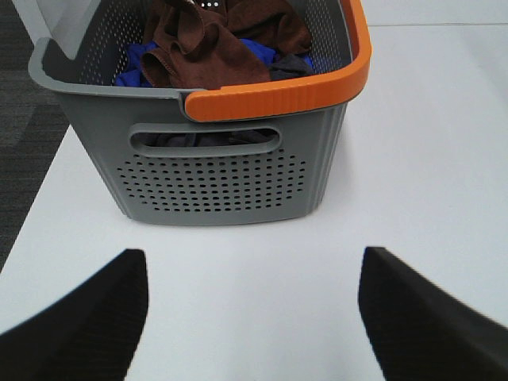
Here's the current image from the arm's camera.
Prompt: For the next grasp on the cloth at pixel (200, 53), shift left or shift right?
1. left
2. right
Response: 1. left

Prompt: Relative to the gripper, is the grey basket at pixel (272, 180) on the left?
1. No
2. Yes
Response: 1. No

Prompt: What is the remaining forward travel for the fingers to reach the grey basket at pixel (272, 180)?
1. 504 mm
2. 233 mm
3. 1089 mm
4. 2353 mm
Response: 2. 233 mm

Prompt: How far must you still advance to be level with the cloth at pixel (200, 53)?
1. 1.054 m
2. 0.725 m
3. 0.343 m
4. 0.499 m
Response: 3. 0.343 m

